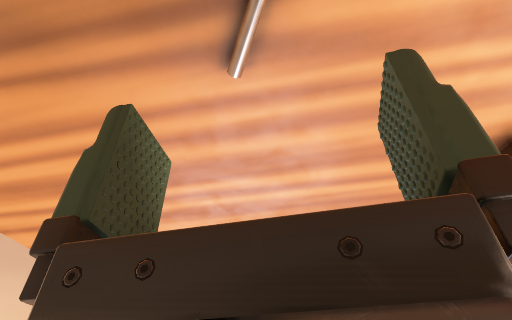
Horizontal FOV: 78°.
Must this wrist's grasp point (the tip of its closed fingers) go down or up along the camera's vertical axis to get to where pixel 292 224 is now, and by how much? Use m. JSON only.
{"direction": "down", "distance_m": 0.032}

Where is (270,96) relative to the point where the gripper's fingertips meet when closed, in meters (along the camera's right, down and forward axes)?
(0.006, -0.019, 0.052)

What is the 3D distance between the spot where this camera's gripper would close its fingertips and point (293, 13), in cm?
5.5

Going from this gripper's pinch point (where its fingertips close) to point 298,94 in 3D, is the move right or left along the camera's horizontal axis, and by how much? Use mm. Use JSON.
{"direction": "right", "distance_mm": 23}

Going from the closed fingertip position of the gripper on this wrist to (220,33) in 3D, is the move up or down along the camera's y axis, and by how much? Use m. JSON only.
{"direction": "up", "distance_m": 0.043}

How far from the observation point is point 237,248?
6.6cm

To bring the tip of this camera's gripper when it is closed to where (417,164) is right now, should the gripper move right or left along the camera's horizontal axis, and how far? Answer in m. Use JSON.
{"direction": "right", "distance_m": 0.046}

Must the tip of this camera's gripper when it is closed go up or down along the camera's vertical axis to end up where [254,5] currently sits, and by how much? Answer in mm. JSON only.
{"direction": "up", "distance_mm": 48}

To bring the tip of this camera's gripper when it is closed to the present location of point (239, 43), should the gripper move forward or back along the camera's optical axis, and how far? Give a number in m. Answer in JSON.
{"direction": "forward", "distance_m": 0.020}

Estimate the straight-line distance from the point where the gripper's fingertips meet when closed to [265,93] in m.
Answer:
0.055

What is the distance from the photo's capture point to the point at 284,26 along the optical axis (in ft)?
0.495

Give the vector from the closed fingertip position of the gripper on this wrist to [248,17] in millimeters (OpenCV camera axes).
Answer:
(-5, -45, 10)

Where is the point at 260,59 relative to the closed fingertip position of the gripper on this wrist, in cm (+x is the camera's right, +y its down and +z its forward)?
(0.0, -3.4, 3.4)

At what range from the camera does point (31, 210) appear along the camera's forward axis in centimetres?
27.4

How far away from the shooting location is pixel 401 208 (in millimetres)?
64

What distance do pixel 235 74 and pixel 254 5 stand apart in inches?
1.42

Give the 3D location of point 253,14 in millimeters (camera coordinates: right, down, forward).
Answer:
(-1, -64, 138)

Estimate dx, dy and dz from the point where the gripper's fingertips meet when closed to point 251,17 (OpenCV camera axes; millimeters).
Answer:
(-4, -45, 9)
